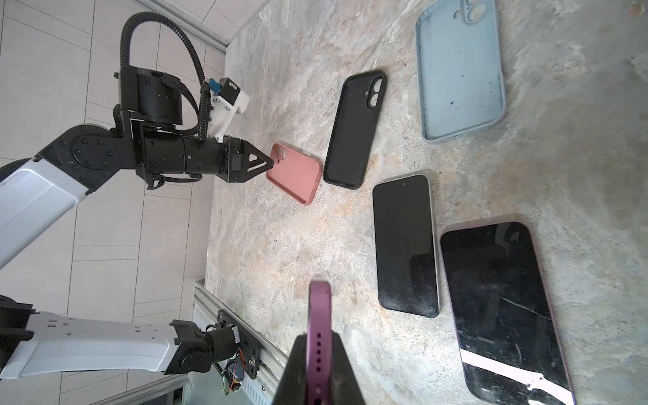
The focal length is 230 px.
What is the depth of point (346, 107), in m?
0.346
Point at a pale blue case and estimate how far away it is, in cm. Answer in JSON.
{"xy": [457, 45], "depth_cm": 24.1}
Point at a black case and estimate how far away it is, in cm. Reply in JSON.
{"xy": [356, 117], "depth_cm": 33.1}
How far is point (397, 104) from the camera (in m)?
0.290
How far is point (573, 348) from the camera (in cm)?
17.4
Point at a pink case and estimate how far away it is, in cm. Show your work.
Location: (295, 172)
Opposite edges: (284, 191), (301, 153)
Size in pixels = sqrt((301 - 284)^2 + (191 - 153)^2) = 42 px
True size ≈ 7.5 cm
Depth = focal length * true size / size in pixels = 230 * 7.5 / 42 = 41.1 cm
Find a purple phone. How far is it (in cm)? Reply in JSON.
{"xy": [318, 335], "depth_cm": 7.6}
